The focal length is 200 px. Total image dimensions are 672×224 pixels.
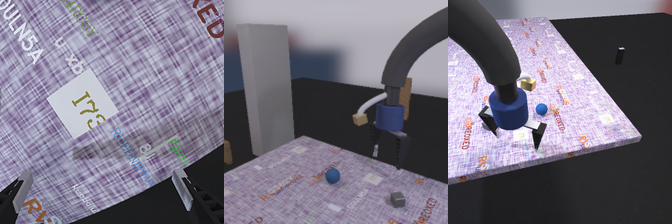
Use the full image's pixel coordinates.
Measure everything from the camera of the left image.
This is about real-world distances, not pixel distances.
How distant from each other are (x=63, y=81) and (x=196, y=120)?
0.111 meters

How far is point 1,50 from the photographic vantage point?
5.90 inches

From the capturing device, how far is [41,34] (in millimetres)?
146

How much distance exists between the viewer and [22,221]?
0.187 m

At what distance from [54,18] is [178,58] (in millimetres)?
102

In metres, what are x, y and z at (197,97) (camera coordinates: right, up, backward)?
(0.069, 0.011, -0.152)

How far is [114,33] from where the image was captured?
0.474 feet

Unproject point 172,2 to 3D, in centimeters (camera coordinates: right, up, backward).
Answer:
(4.9, 8.5, -13.7)

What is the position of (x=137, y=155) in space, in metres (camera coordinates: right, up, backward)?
(0.022, -0.036, -0.164)

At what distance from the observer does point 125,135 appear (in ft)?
0.527

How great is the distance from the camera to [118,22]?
143 millimetres

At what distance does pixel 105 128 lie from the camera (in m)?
0.160

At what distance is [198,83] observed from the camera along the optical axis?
5.89 inches

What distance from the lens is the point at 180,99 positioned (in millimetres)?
153
